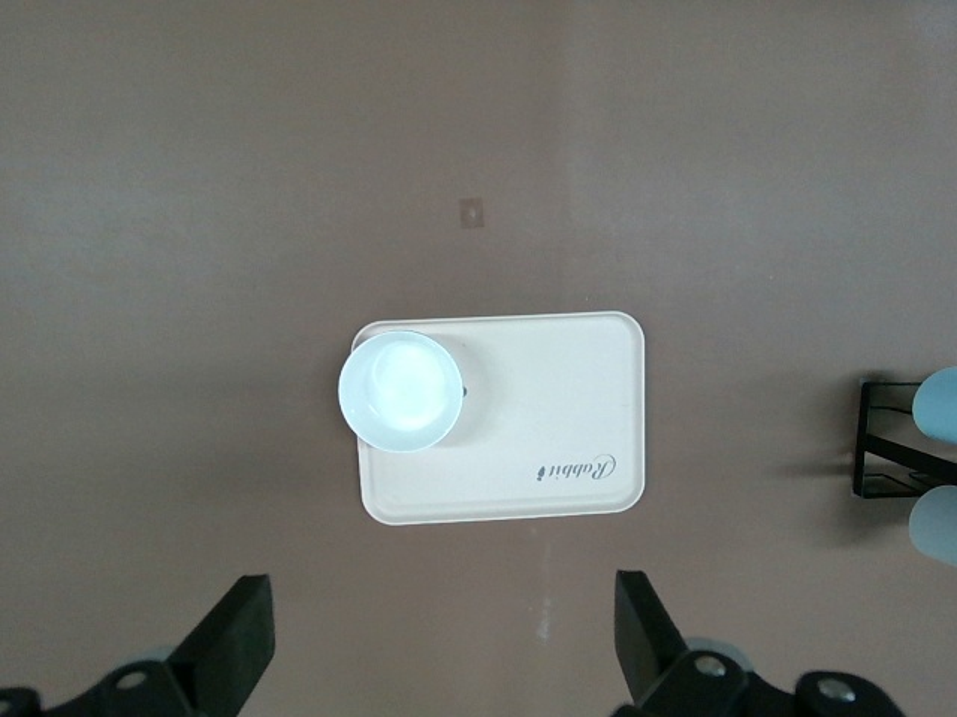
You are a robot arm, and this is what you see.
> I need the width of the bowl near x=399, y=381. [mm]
120 mm.
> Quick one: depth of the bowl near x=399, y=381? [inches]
23.3 in.
